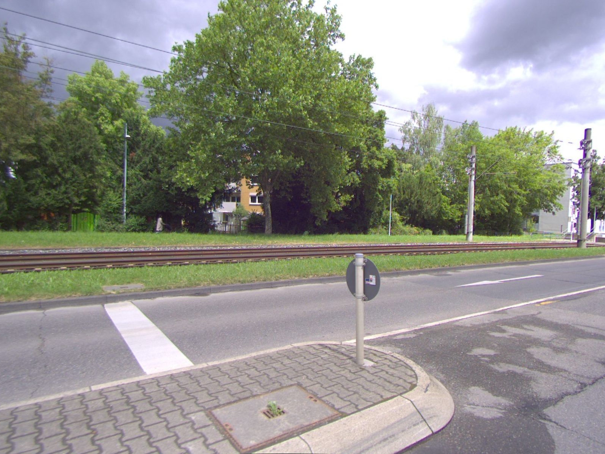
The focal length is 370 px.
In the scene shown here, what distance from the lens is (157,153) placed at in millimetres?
28619

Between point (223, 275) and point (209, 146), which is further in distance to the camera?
point (209, 146)

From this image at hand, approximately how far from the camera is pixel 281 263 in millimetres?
10175

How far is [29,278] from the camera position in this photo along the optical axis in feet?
22.7

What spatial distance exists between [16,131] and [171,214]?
38.6ft

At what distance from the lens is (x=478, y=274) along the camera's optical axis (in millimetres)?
11568

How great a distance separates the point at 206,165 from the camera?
23.0 m

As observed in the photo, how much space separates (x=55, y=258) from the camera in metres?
12.2

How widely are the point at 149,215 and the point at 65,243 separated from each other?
65.2ft

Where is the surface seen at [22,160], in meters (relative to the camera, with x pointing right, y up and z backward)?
(-18.47, 4.22, -23.86)

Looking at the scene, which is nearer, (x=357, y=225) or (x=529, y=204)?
(x=357, y=225)

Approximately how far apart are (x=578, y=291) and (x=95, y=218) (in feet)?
91.9

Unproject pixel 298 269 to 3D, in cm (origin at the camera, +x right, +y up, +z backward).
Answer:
(-13, -105, -968)

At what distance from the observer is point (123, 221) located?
27.6m

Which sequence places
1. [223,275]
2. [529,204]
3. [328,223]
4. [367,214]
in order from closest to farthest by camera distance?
[223,275]
[328,223]
[367,214]
[529,204]

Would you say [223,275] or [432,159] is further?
[432,159]

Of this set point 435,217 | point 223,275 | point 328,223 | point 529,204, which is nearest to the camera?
point 223,275

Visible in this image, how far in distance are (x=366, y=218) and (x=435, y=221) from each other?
16775 millimetres

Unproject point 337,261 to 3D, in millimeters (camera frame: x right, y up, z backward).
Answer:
(1006, -976, -10857)

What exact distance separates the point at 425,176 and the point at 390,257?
4183cm

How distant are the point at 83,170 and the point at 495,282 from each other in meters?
26.0

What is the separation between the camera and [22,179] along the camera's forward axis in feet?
79.3

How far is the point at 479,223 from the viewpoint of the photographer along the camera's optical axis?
59.8 metres
